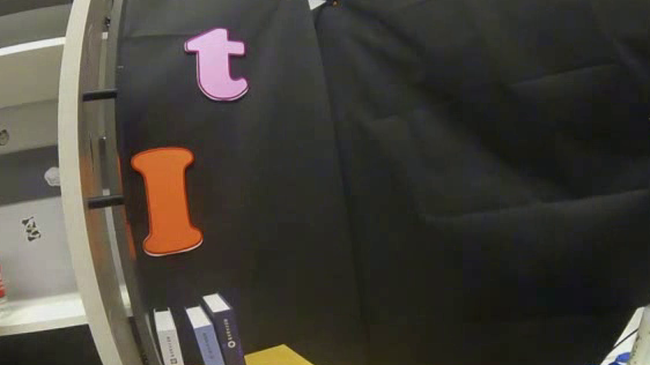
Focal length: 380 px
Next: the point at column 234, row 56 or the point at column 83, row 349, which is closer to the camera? The point at column 83, row 349.
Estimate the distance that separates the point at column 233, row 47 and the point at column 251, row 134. 355 millimetres.
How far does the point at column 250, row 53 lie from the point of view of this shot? 1173 millimetres.
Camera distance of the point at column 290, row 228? 1142 millimetres.
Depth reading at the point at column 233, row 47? 1140 millimetres.
